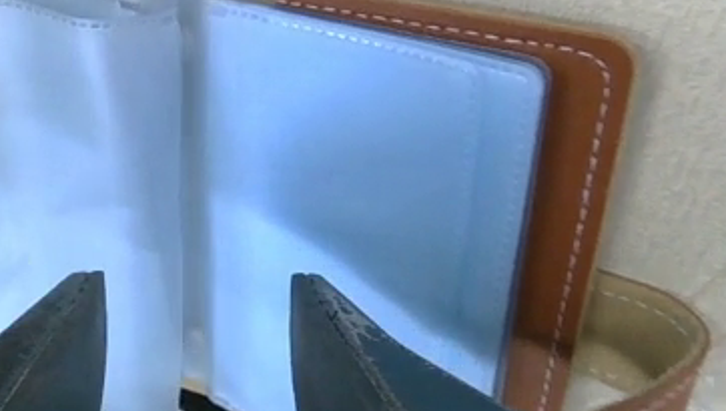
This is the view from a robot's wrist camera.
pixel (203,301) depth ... 18 centimeters
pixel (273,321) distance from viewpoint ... 18 centimeters
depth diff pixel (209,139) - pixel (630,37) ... 3 centimeters
